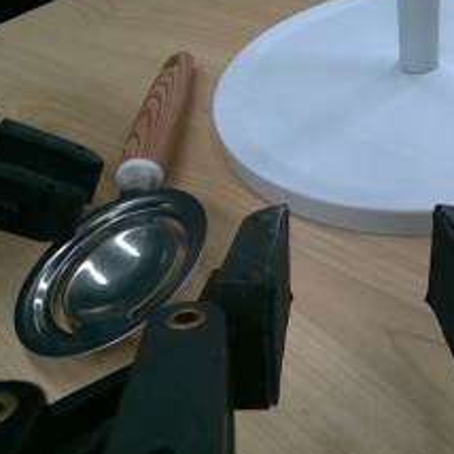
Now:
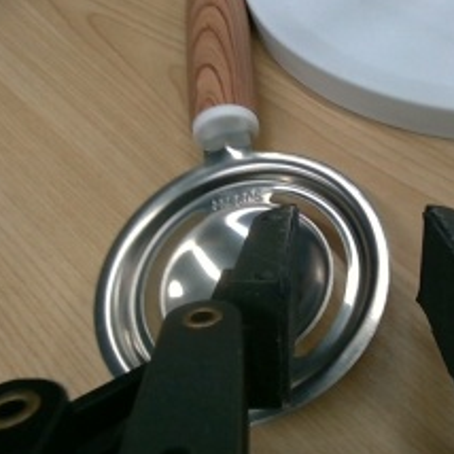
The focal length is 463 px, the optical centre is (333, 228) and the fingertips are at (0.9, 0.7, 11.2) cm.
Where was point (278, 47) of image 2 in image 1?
[239, 166]
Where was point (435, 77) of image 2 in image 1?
[369, 183]
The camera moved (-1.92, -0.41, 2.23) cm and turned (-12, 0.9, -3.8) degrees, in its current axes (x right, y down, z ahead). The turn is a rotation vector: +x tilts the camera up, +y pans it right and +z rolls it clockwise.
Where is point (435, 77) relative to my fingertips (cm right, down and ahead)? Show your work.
Same point in image 1: (369, 183)
Lens distortion: small
Without the rotation = (369, 183) rotated by (12, -0.9, 3.8) degrees = (369, 84)
Disparity in x = 369 − 435 = -66 px
Pixels from centre = 369 − 333 = 36 px
Depth = (focal length × move right − pixels from centre × move ahead) ÷ disparity = (463 × (-1.92) − 36 × 2.23) ÷ (-66) = (-888.96 − 80.28) ÷ (-66) = -969.24 ÷ (-66) = 14.7 cm
Right of the camera = (x − centre x) × depth ÷ focal length = (435 − 333) × 14.7 ÷ 463 = 3.2 cm
Down from the camera = (y − centre y) × depth ÷ focal length = (77 − 228) × 14.7 ÷ 463 = -4.8 cm
Offset = (right, down, depth) − fingertips = (3.2, -4.8, 14.7) − (0.9, 0.7, 11.2) = (2.3, -5.5, 3.5) cm
Between the fingers? no
